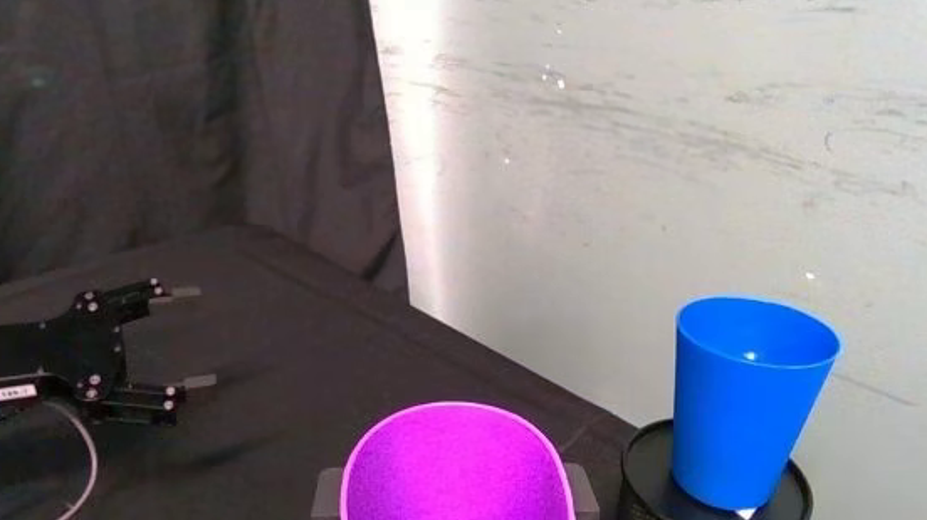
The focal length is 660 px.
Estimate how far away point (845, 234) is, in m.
0.591
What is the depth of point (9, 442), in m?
0.499
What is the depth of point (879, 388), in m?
0.606
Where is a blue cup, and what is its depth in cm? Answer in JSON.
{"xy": [719, 408], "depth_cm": 27.2}
